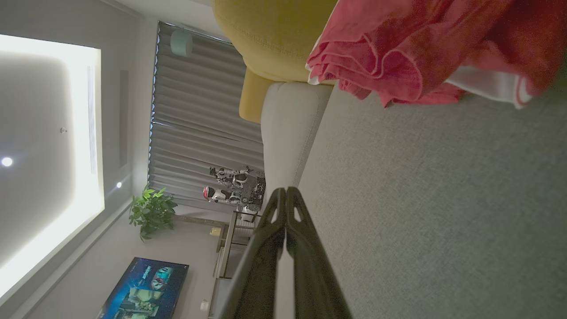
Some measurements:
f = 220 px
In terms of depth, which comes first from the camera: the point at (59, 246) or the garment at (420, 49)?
Looks like the garment at (420, 49).

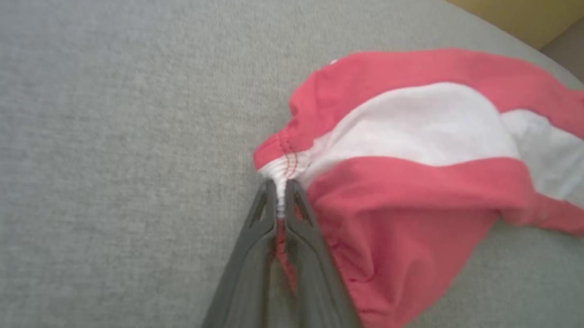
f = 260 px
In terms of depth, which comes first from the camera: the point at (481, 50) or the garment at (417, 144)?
Looks like the garment at (417, 144).

